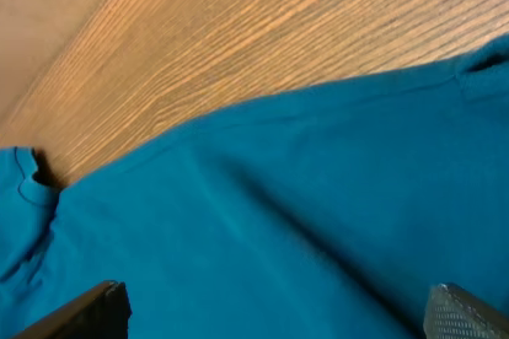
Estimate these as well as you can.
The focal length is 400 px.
How far does the cloth located at (358,189) sit from the gripper fingertips in centimeters? Number only. 10.0
